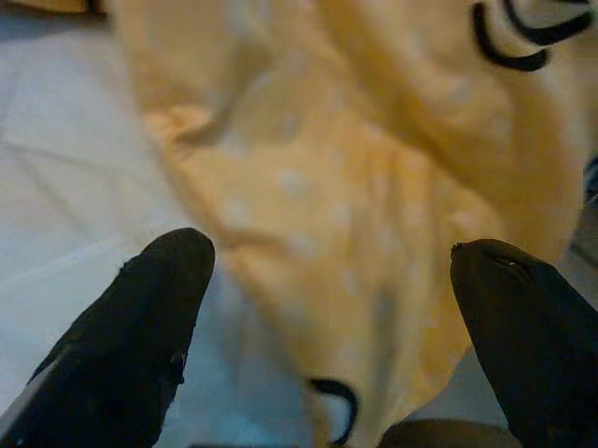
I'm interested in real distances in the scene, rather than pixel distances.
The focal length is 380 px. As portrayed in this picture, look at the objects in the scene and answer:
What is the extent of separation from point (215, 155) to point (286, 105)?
3.7 centimetres

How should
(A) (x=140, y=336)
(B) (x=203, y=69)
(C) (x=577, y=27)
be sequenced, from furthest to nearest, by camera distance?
(C) (x=577, y=27) > (B) (x=203, y=69) > (A) (x=140, y=336)

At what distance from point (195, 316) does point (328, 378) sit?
2.99 inches

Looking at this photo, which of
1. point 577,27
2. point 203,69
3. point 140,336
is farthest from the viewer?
point 577,27

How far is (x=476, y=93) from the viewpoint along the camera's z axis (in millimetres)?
149

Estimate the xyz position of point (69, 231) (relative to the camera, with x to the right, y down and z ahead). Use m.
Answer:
(-0.076, 0.002, 0.126)

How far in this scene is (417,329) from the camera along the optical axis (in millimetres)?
186

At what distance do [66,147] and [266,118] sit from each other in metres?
0.07

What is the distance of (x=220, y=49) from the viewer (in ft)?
0.38

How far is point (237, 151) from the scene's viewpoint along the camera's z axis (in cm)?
13.6

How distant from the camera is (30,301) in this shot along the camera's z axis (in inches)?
4.54

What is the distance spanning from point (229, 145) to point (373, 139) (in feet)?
0.23

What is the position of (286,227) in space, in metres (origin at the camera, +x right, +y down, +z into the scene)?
(-0.004, 0.001, 0.138)

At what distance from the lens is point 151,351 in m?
0.07

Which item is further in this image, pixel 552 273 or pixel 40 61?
pixel 40 61

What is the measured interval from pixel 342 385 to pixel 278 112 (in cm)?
10.8

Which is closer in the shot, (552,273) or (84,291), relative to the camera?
(552,273)

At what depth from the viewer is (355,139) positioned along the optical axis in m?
0.17

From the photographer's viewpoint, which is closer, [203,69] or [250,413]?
[203,69]

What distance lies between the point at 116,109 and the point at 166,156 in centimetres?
4.5

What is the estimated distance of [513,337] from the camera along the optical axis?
7.5cm

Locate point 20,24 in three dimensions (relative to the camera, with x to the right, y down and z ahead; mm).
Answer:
(-111, -80, 153)

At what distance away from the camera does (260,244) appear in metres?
0.13
